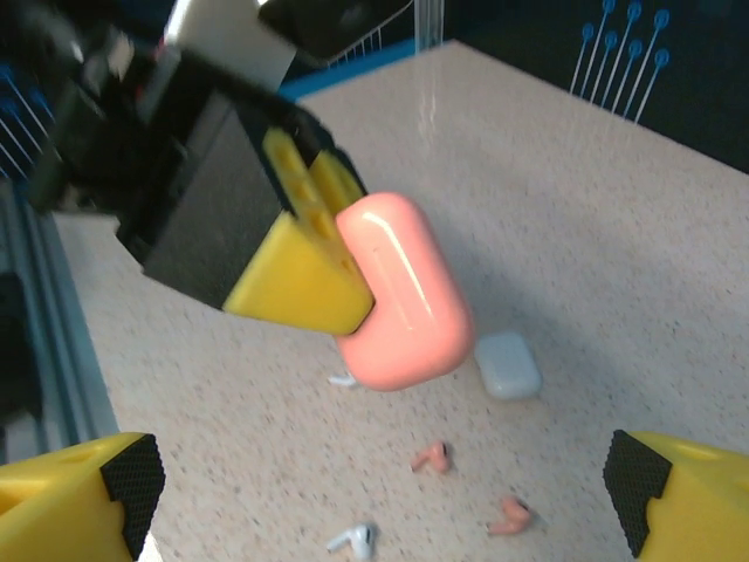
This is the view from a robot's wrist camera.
Is the robot's gripper left of the salmon-pink charging case at (417, 334) in this frame? Format: JSON Answer: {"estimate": true}
Seen in this image, does the white earbud at (359, 535) lie right or left of the gripper? Format: JSON Answer: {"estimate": "left"}
If we want the gripper closer to the salmon earbud at (435, 453), do we nudge it right or left? Format: JSON Answer: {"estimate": "right"}
The salmon earbud at (435, 453) is the goal; which way does the salmon-pink charging case at (417, 334) move relative to the camera: farther or closer? Format: JSON Answer: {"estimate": "farther"}
Relative to the photo, should the salmon earbud at (435, 453) be pushed down or up so it arrives at the salmon-pink charging case at (417, 334)? Format: JSON Answer: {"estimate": "up"}
Camera-relative depth: does the white earbud at (359, 535) move closer or farther to get to the salmon-pink charging case at (417, 334)? Format: JSON Answer: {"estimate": "closer"}
If the white earbud at (359, 535) were slid to the salmon-pink charging case at (417, 334), which way would it move in the image, down or up? Format: JSON Answer: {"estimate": "up"}
